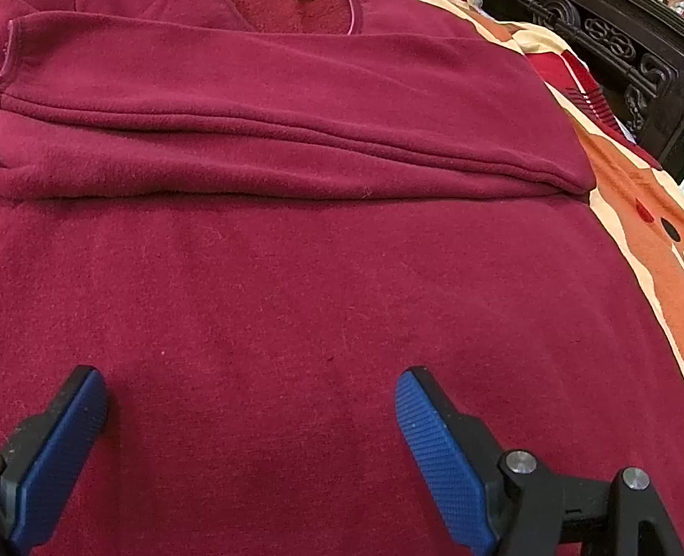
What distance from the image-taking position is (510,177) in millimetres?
239

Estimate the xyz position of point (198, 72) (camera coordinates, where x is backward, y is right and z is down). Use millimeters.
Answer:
(-204, -72, -108)

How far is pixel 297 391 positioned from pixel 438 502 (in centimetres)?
5.4

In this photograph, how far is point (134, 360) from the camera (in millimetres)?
114

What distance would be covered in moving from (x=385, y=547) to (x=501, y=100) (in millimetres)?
274

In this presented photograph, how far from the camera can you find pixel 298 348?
0.135 metres

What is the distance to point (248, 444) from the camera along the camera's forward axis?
0.364ft

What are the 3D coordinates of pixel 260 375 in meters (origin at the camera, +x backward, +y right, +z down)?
(-0.125, -0.023, 0.029)

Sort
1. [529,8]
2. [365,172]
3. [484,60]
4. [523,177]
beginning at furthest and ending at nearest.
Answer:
1. [529,8]
2. [484,60]
3. [523,177]
4. [365,172]

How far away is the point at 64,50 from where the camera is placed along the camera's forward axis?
0.571 feet

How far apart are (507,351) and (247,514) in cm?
10.9

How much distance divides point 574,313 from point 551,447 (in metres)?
0.075

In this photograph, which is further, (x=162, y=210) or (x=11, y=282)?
(x=162, y=210)

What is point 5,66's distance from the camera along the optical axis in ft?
0.480

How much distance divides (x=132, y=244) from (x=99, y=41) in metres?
0.137

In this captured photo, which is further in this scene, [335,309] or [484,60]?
[484,60]

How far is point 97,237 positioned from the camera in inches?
5.34

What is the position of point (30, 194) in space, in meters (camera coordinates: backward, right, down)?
(-0.132, -0.115, -0.031)

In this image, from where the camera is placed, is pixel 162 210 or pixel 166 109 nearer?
pixel 162 210

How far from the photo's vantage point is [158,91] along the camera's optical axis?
181mm

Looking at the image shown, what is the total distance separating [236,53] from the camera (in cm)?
22.4

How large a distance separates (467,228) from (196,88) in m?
0.148

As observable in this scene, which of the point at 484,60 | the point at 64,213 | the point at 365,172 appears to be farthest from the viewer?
the point at 484,60
